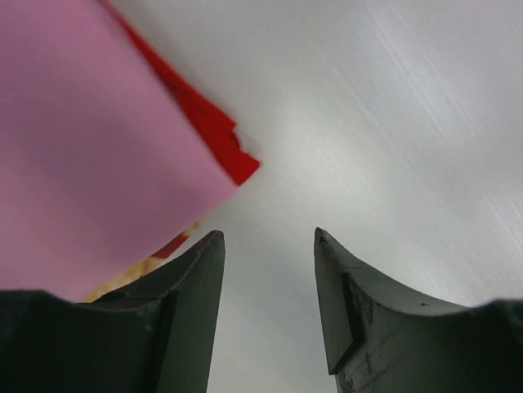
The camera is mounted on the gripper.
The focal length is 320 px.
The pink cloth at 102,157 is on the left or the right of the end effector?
It's left for the pink cloth at 102,157.
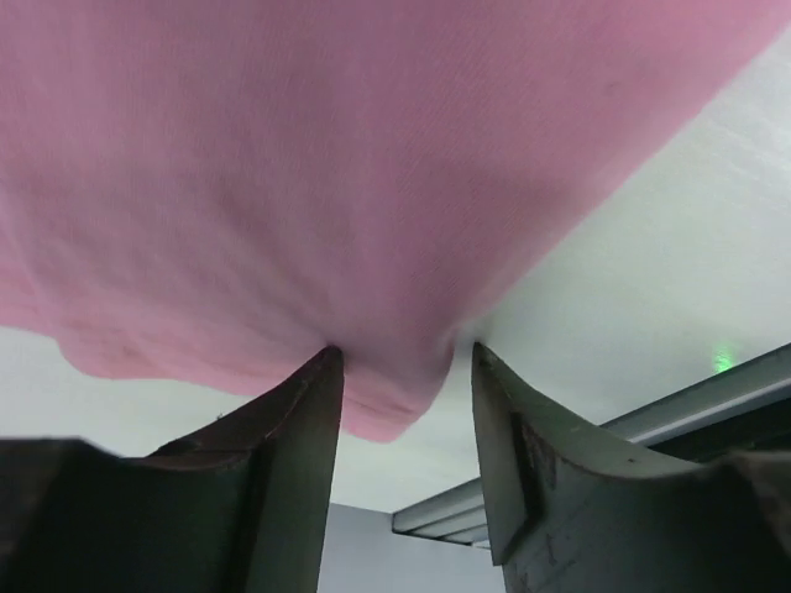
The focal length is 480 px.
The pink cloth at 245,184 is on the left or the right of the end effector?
It's left for the pink cloth at 245,184.
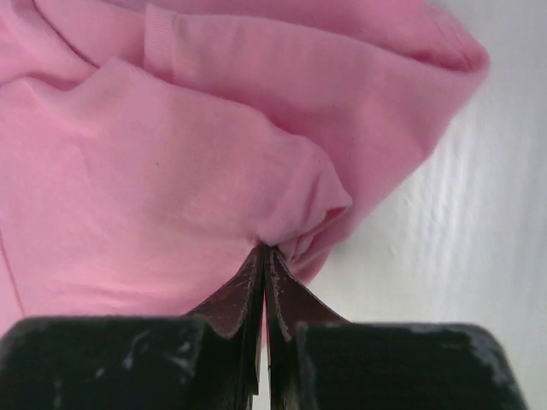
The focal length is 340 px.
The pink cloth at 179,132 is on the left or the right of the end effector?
It's left for the pink cloth at 179,132.
